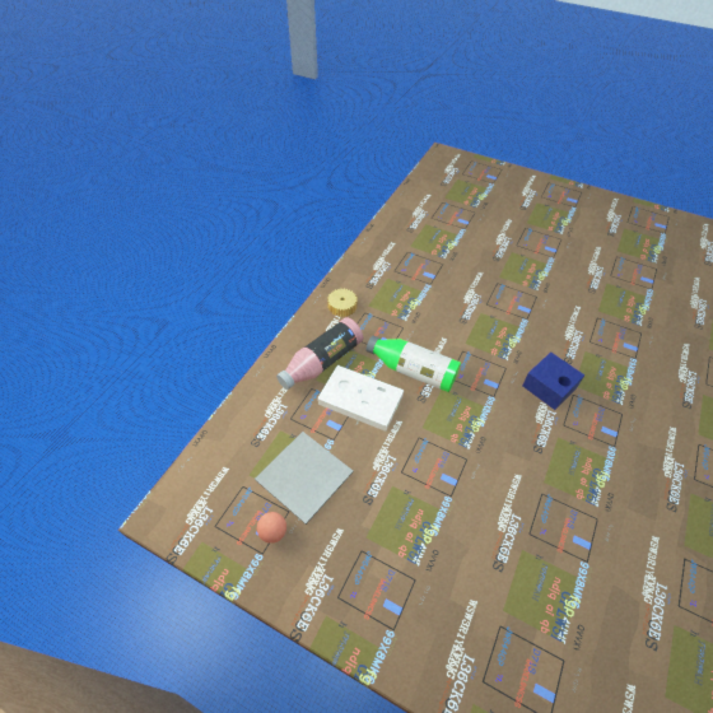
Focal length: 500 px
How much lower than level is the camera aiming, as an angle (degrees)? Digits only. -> 52
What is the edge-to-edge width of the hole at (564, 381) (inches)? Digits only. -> 0.8
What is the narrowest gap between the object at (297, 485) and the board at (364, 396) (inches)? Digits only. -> 2.3
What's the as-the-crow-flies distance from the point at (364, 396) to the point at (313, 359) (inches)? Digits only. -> 4.0
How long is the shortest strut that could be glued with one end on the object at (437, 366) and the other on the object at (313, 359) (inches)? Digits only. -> 0.6
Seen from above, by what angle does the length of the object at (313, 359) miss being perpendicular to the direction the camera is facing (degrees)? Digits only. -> 45
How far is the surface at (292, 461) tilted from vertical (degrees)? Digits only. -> 90
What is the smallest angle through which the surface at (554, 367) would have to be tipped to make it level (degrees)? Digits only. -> 0
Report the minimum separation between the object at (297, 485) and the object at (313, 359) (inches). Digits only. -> 3.0
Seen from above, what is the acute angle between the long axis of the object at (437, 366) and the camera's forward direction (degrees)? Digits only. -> 64
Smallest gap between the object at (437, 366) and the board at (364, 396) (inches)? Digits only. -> 1.2
